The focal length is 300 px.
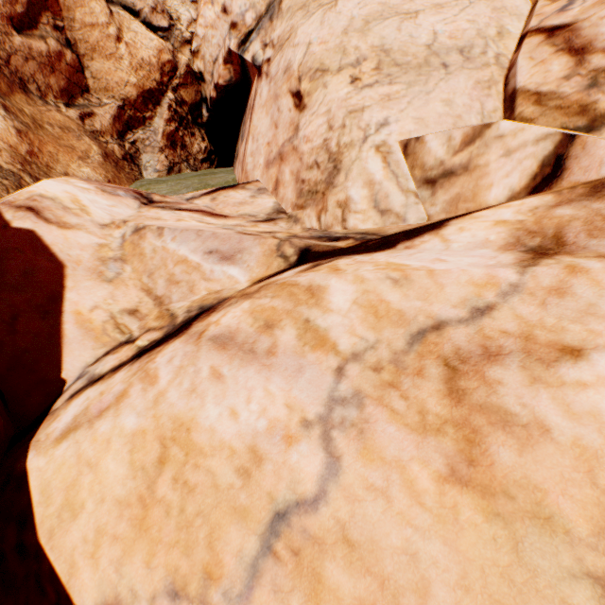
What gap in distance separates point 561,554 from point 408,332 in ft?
5.63

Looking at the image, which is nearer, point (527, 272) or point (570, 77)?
point (527, 272)

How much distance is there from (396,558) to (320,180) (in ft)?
21.1

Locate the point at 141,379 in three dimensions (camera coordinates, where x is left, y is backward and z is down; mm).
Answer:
(1848, -3469, 883)

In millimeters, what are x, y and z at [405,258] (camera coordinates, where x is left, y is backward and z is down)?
(-1294, -3816, -555)

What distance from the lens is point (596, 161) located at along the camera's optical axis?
3.90 meters

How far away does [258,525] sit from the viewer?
2.30 metres

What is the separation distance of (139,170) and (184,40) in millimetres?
6703

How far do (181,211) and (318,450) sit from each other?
7.57 m

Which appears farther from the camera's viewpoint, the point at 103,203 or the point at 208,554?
the point at 103,203

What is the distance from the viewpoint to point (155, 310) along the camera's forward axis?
18.0ft

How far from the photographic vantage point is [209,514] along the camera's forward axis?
2.43 m

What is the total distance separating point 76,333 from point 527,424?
19.6 ft

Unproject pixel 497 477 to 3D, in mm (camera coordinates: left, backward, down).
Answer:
(-1341, -2078, 1205)

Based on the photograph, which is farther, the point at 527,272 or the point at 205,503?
the point at 527,272

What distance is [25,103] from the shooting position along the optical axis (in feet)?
33.3

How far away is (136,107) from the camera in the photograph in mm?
13445

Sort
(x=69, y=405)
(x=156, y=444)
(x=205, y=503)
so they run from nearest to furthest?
(x=205, y=503) → (x=156, y=444) → (x=69, y=405)

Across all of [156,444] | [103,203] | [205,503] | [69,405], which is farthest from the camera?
[103,203]

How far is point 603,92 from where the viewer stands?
4930 millimetres

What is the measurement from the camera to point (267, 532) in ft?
7.41

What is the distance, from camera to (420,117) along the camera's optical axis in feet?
20.6

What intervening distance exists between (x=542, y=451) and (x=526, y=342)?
0.80 metres
